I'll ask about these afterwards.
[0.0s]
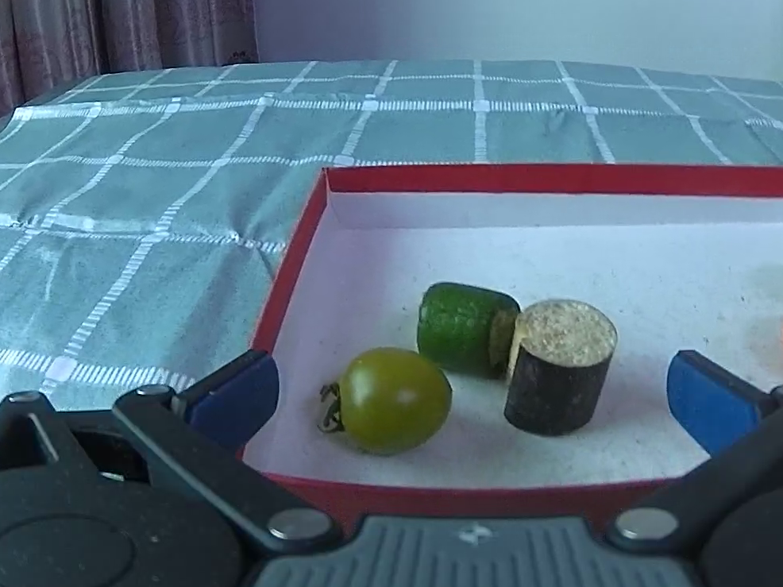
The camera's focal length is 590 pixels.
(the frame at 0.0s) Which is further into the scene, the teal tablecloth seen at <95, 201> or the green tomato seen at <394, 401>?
The teal tablecloth is further away.
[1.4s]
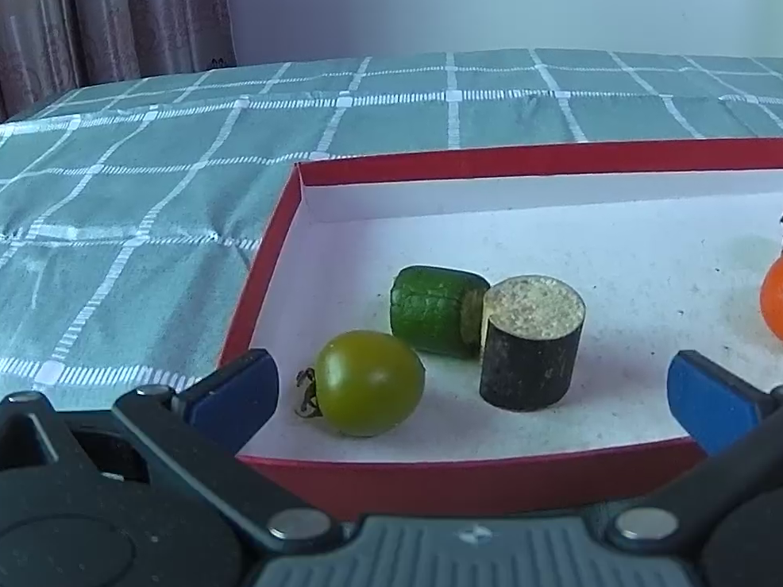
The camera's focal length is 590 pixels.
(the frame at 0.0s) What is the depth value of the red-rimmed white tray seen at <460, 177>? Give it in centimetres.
Estimated at 30.3 centimeters.
